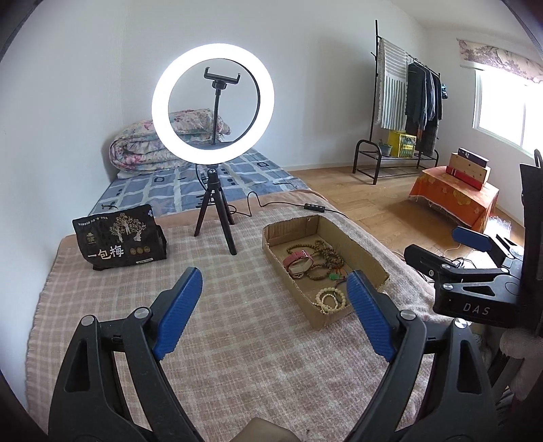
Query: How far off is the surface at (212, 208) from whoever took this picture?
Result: 26.8 inches or so.
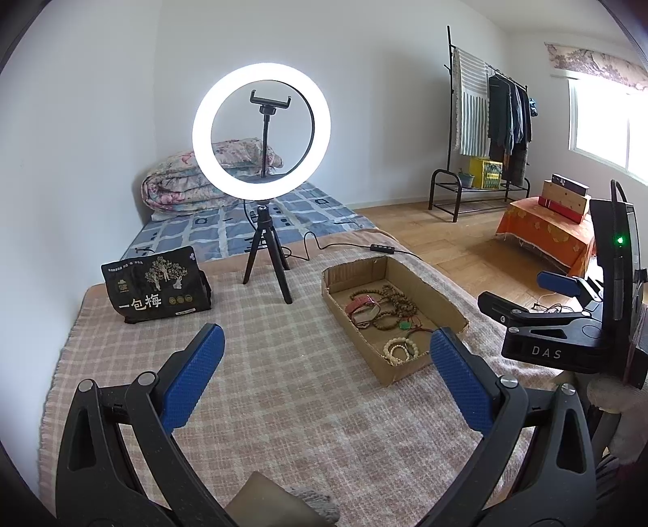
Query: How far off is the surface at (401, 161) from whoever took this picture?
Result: 78.7 inches or so.
